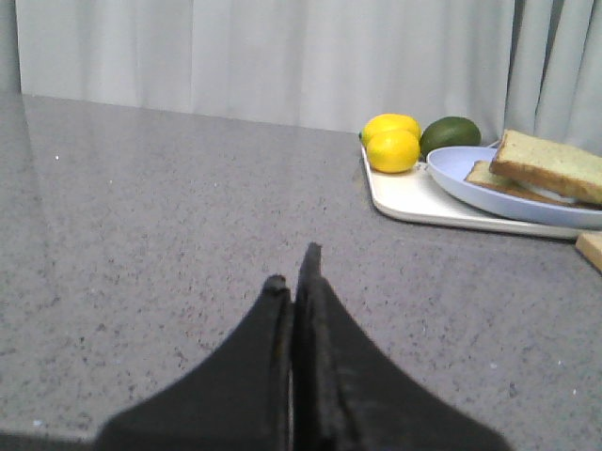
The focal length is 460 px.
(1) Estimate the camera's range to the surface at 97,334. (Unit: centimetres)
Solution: 26.8 centimetres
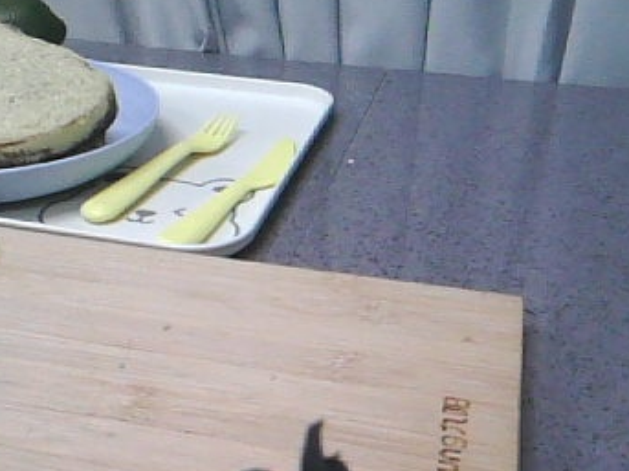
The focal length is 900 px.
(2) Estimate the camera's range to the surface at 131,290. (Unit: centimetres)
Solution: 41.6 centimetres
